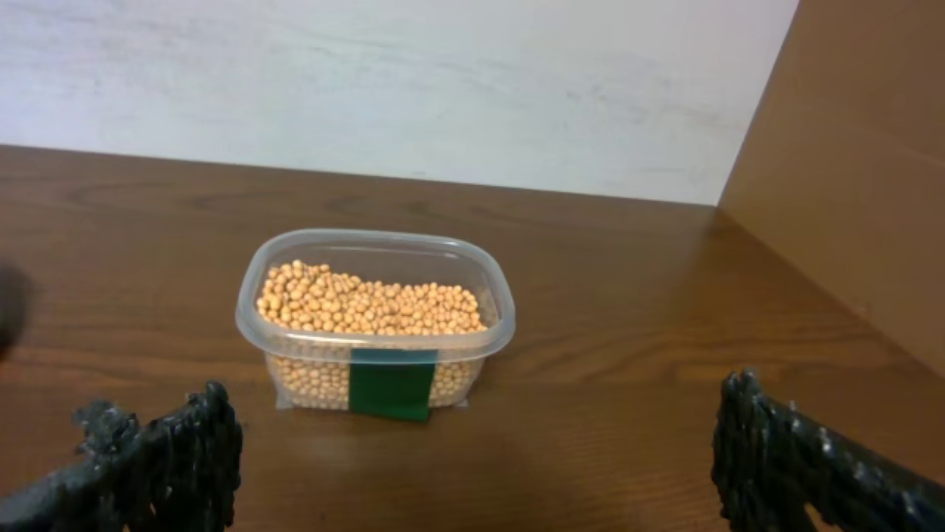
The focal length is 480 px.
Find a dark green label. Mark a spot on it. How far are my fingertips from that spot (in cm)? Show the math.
Where the fingertips would meet: at (467, 439), depth: about 9.5 cm
Dark green label: at (389, 392), depth: about 27.8 cm
Forward = object depth - fingertip depth = 27.8 - 9.5 = 18.3 cm
Right of the fingertips: about -4.6 cm
Down from the fingertips: about 4.0 cm
Distance = sqrt(forward^2 + right^2 + down^2) = sqrt(18.3^2 + (-4.6)^2 + 4.0^2) = 19.3 cm
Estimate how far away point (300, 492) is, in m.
0.246
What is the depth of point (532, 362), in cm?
35.7
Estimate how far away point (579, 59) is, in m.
0.569
